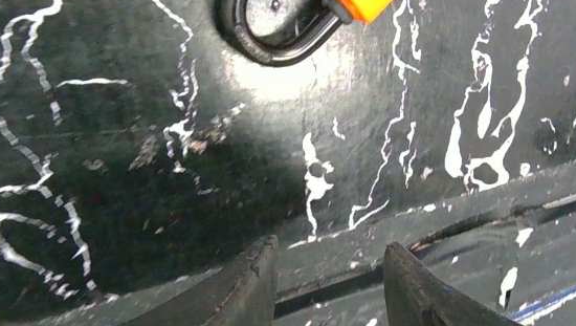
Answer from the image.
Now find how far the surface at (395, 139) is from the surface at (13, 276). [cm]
13.5cm or so.
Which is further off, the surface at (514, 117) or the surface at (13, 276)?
The more distant is the surface at (514, 117).
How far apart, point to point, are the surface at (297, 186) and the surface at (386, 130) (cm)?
About 4.0cm apart.
